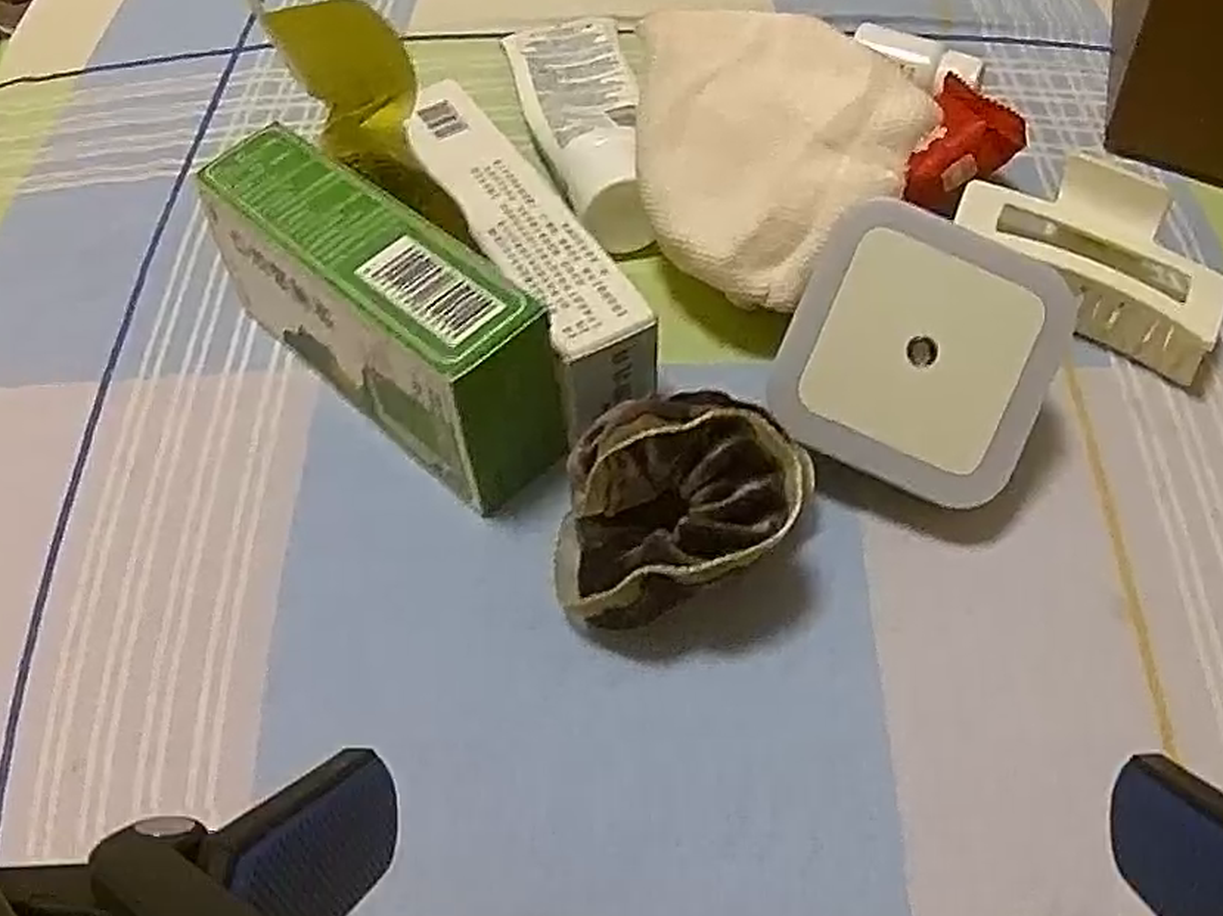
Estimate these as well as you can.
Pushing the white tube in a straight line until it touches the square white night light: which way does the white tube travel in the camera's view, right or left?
right
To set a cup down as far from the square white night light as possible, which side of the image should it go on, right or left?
left
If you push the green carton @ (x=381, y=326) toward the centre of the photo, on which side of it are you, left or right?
left
